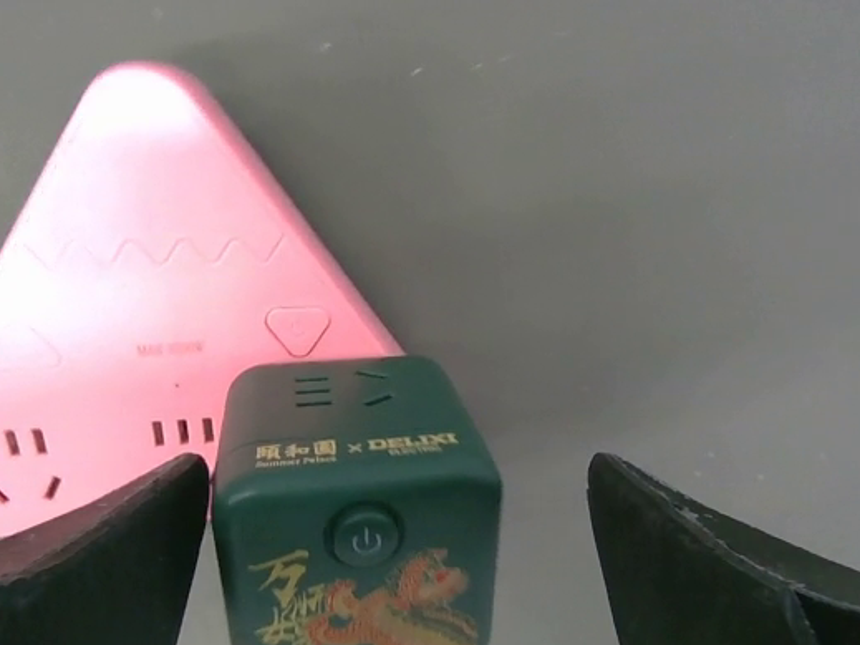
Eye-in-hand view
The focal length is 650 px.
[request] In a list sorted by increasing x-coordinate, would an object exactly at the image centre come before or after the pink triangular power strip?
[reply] after
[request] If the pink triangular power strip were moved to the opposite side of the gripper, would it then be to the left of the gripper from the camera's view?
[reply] no
